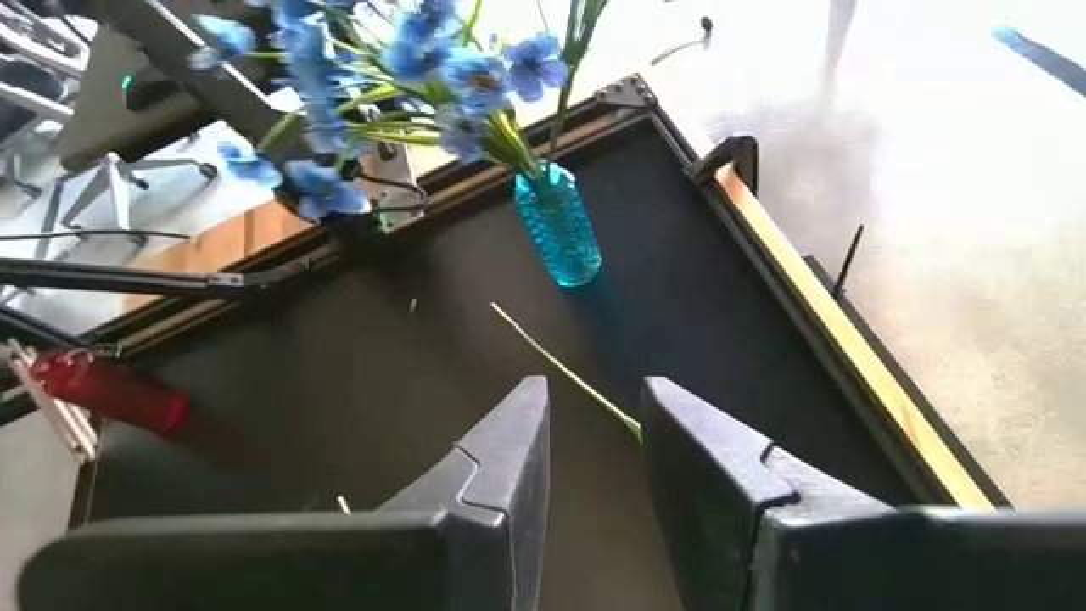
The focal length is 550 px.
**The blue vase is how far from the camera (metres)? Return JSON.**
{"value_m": 0.459}

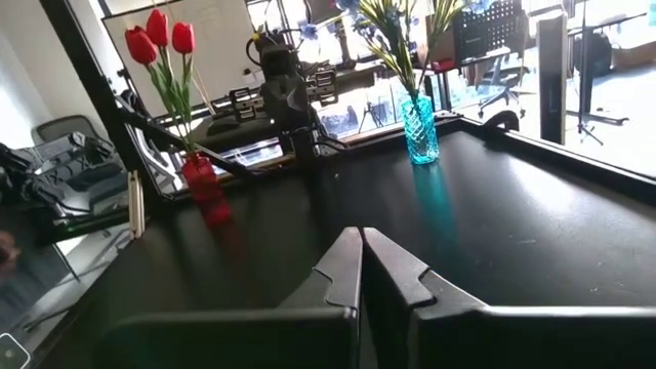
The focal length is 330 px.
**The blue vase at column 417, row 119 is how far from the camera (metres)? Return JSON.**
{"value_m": 0.599}

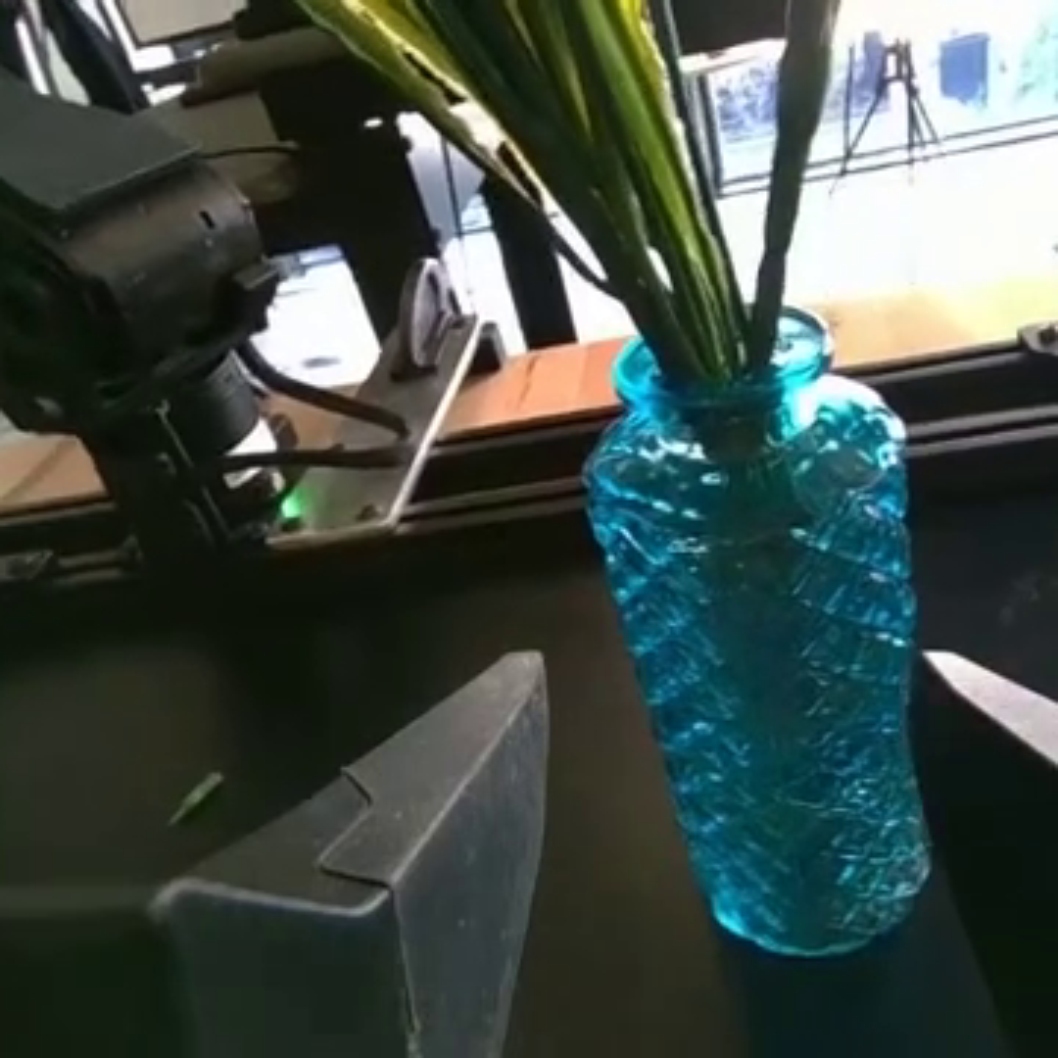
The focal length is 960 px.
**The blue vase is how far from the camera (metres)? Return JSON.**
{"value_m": 0.148}

